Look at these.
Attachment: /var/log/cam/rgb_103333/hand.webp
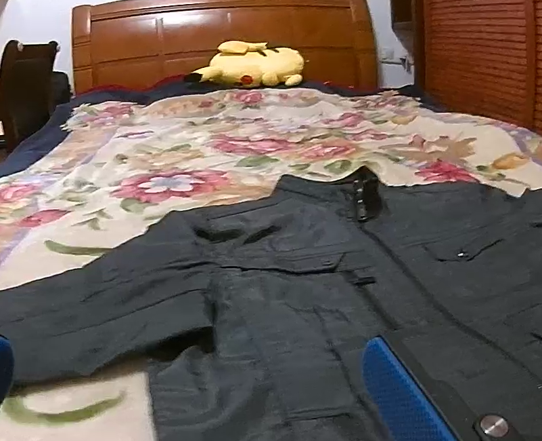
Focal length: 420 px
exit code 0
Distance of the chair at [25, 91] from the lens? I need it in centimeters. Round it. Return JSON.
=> {"result_cm": 114}
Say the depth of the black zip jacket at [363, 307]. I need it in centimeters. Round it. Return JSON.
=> {"result_cm": 37}
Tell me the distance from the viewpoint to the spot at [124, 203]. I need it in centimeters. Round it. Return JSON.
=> {"result_cm": 63}
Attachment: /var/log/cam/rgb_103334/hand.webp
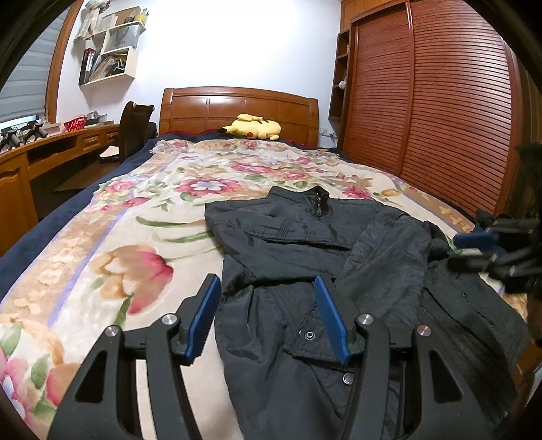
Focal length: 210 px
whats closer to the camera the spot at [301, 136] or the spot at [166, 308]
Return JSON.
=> {"result": "spot at [166, 308]"}
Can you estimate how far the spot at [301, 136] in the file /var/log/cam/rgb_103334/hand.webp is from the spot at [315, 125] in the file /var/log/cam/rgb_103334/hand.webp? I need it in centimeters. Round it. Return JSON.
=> {"result_cm": 19}
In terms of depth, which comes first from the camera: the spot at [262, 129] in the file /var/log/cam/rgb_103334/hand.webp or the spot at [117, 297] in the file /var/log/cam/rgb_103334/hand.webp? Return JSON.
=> {"result": "spot at [117, 297] in the file /var/log/cam/rgb_103334/hand.webp"}
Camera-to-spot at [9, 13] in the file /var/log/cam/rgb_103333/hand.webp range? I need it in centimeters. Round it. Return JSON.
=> {"result_cm": 157}
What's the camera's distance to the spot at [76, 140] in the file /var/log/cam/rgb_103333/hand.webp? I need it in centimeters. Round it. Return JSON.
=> {"result_cm": 110}
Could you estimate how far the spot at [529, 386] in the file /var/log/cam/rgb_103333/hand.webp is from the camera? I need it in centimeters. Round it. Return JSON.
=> {"result_cm": 24}
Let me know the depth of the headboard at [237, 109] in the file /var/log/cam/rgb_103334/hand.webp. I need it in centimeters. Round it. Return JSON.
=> {"result_cm": 157}
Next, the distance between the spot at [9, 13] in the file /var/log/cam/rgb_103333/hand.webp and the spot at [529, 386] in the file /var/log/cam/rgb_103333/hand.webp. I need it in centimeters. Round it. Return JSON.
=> {"result_cm": 227}
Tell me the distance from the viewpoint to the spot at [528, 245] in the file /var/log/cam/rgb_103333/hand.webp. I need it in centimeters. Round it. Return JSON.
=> {"result_cm": 45}
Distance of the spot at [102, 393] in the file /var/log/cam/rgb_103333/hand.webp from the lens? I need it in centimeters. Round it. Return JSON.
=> {"result_cm": 27}
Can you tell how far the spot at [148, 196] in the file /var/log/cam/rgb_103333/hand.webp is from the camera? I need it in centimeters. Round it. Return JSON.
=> {"result_cm": 66}
